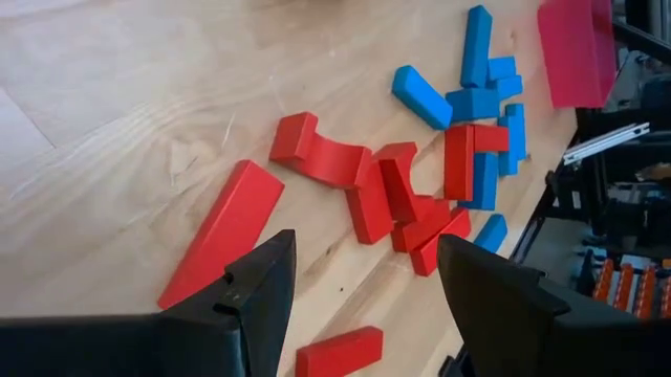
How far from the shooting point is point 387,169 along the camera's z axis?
0.875ft

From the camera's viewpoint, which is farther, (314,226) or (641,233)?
(641,233)

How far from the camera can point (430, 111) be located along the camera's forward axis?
315 mm

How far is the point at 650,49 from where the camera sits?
1.883 ft

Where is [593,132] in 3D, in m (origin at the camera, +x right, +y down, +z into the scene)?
(0.511, -0.119, 0.672)

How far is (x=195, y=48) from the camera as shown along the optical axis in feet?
0.62

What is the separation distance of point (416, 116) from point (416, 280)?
0.522 feet

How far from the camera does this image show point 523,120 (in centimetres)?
45.7

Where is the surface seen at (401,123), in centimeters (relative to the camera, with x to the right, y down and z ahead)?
(5.7, -6.3, 30.9)

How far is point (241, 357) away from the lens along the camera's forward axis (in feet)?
0.20

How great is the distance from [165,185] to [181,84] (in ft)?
0.18

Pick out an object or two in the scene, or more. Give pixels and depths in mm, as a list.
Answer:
- long red block (226, 230): 190 mm

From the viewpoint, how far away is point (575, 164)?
0.73 meters

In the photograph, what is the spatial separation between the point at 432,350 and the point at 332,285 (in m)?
0.17

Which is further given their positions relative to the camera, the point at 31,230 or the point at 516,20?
the point at 516,20

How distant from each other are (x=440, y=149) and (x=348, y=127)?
5.17 inches

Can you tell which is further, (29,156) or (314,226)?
(314,226)

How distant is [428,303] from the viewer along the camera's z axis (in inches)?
13.82
